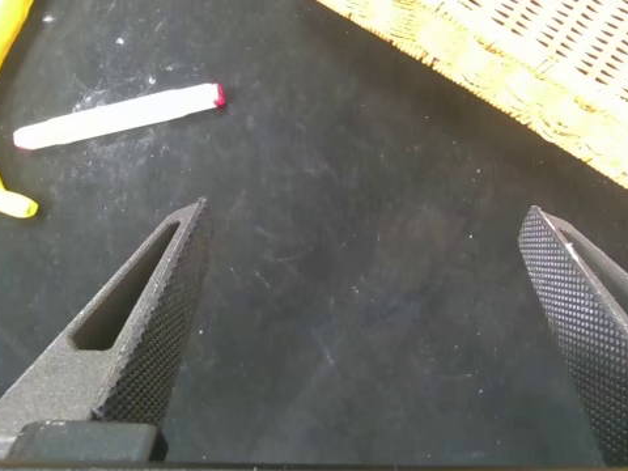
(1) Distance of the marker seen at column 115, row 117 from the lens (m)? No need to be exact.
Solution: 0.30 meters
(2) Distance of the surface at column 30, row 131 from the lens (m)? No need to be exact.
Solution: 0.31 meters
(3) Distance of the surface at column 616, row 418 from the lens (m)? No need to be exact.
Solution: 0.08 meters
(4) Distance of the surface at column 209, row 428 from the lens (m)? No need to be exact.
Solution: 0.28 meters
(5) Distance of the surface at column 310, row 33 from the lens (m)? No need to be exact.
Solution: 0.28 meters
(6) Distance of the surface at column 336, row 67 from the lens (m)? No need to be exact.
Solution: 0.28 meters
(7) Tell me the distance from the camera to the surface at column 206, row 55. (in m) No need to be exact.
Solution: 0.29 meters
(8) Where along the depth axis is the surface at column 18, row 241, counting from the camera (m)? No need to be exact.
Solution: 0.31 meters
